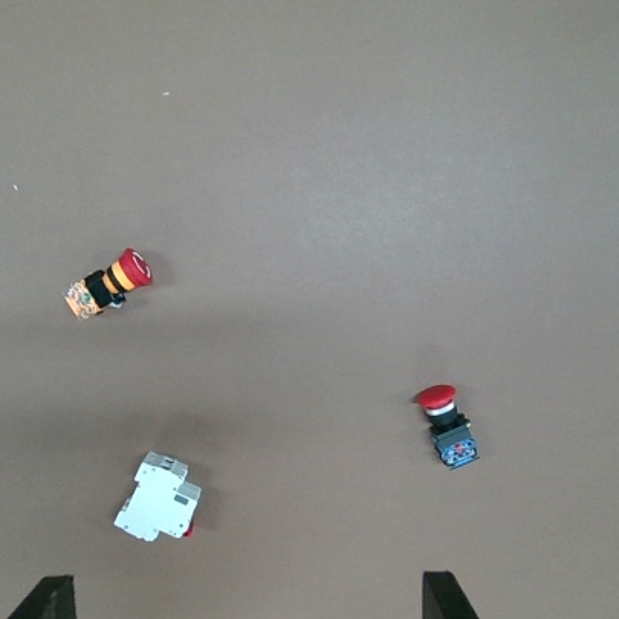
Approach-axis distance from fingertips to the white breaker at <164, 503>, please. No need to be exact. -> 41 cm
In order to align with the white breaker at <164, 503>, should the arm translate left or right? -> left
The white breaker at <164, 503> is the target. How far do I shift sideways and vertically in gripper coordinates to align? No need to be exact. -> 11 cm left / 12 cm down
